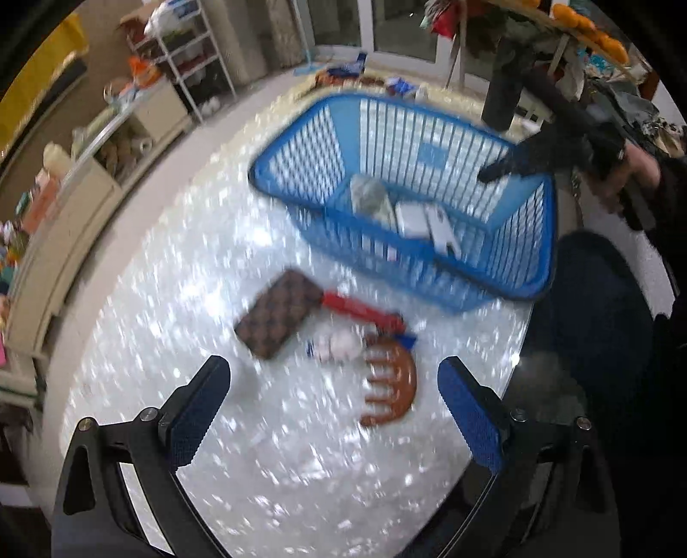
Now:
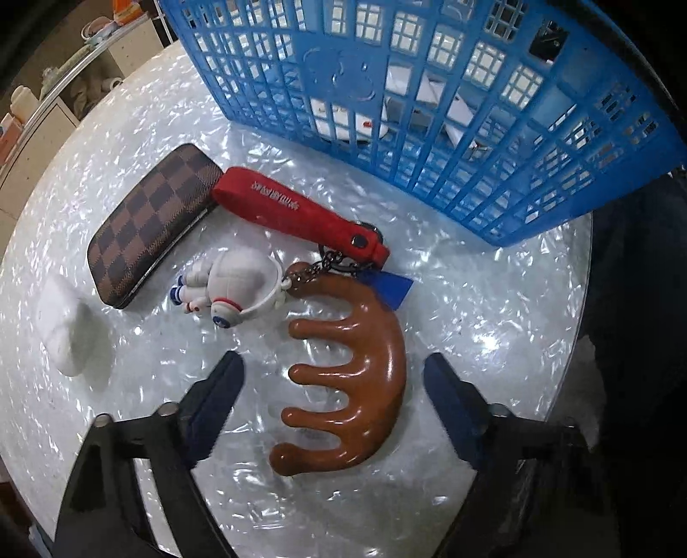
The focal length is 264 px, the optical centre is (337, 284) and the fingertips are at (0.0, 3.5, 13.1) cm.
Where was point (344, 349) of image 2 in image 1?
[390, 369]
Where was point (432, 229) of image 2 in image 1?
[427, 307]
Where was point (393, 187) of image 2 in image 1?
[406, 288]
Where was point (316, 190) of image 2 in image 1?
[368, 293]
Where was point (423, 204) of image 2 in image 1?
[422, 295]
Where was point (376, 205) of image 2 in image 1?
[398, 299]
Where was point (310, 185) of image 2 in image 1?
[365, 290]
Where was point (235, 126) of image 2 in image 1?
[314, 248]
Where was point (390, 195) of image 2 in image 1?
[405, 292]
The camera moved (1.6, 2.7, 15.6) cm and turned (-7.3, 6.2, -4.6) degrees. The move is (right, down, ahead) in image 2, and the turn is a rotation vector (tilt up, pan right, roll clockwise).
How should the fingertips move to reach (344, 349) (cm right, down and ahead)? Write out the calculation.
Same point in image 1: (390, 369)
Lens distortion: too large to triangulate
Depth by eye ≈ 12.0 cm
Right of the camera = (x - centre x) · depth / focal length = (344 - 337) · 12.0 / 264 = 0.3 cm
Down from the camera = (y - centre y) · depth / focal length = (349 - 284) · 12.0 / 264 = 3.0 cm
Offset = (right, down, depth) - fingertips = (0.3, 3.0, 12.0) - (0.0, 3.5, 13.1) = (0.3, -0.5, -1.1) cm
Would the fingertips close on that exact spot? yes
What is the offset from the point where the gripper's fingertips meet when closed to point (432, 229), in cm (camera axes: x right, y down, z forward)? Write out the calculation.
Same point in image 1: (427, 307)
Lens distortion: too large to triangulate
Depth by eye ≈ 13.6 cm
Right of the camera ≈ 5.2 cm
Down from the camera ≈ -3.0 cm
Offset = (right, down, depth) - fingertips = (5.2, -3.0, 13.6) - (0.0, 3.5, 13.1) = (5.2, -6.5, 0.5) cm
Would the fingertips close on that exact spot? no
